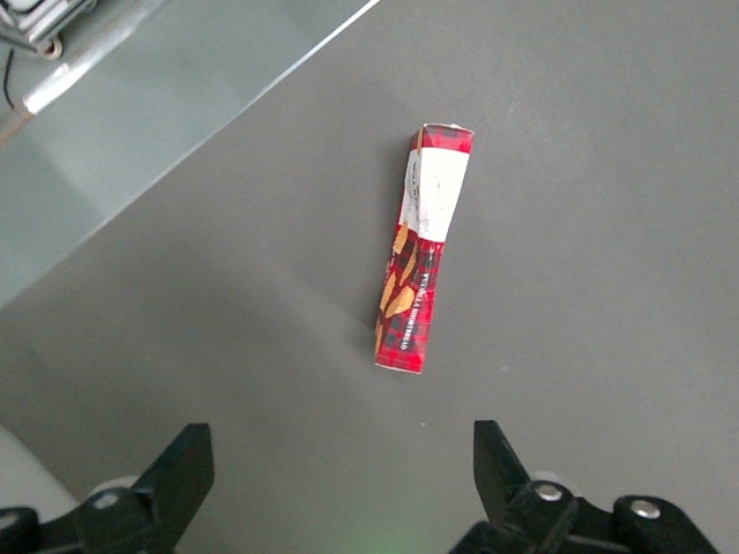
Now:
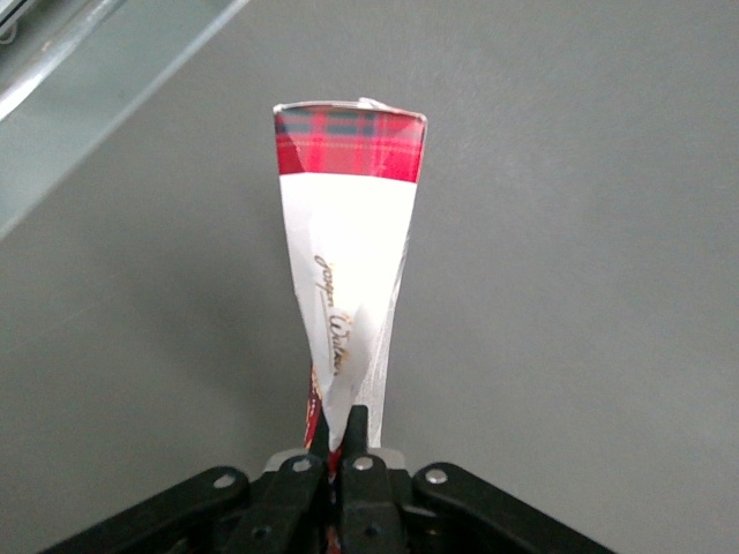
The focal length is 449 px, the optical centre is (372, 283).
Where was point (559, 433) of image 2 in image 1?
[560, 315]
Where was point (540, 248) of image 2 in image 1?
[557, 183]
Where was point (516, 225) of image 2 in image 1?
[542, 166]
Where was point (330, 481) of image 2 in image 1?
on the gripper
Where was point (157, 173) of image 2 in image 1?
[302, 115]
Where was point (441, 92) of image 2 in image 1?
[499, 72]
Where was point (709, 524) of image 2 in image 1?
[657, 385]
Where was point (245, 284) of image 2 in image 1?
[354, 196]
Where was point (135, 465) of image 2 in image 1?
[262, 323]
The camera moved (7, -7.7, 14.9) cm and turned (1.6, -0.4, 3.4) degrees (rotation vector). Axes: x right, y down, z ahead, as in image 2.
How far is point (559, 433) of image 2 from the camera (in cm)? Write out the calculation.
Match in image 1: (560, 315)
Lens distortion: small
Corrected for the turn = (560, 315) rotated by (-1.6, 0.4, -3.4) degrees = (566, 316)
Parallax in y = 316 - 433 = -117 px
Pixels from centre = 316 - 283 = 33 px
Depth = (focal length * move down - pixels from centre * move ahead) / parallax = (449 * (-7.7) - 33 * 14.9) / (-117) = (-3457.3 - 491.7) / (-117) = -3949 / (-117) = 33.8 cm
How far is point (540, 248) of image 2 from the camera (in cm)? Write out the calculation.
Match in image 1: (557, 183)
Lens distortion: small
Corrected for the turn = (557, 183) rotated by (-1.6, 0.4, -3.4) degrees = (554, 185)
Parallax in y = 185 - 248 = -63 px
Pixels from centre = 185 - 283 = -98 px
Depth = (focal length * move down - pixels from centre * move ahead) / parallax = (449 * (-7.7) - (-98) * 14.9) / (-63) = (-3457.3 - (-1460.2)) / (-63) = -1997.1 / (-63) = 31.7 cm
